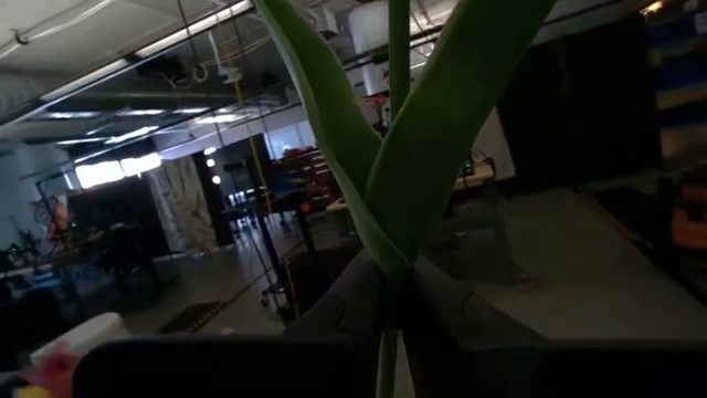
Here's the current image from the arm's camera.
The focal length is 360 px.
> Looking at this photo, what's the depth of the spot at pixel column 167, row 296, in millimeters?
4295
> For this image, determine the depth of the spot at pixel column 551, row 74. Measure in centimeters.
418.7
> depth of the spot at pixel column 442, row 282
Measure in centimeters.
8.0
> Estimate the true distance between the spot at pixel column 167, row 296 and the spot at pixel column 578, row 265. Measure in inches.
169.7
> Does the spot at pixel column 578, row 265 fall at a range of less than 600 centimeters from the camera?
yes
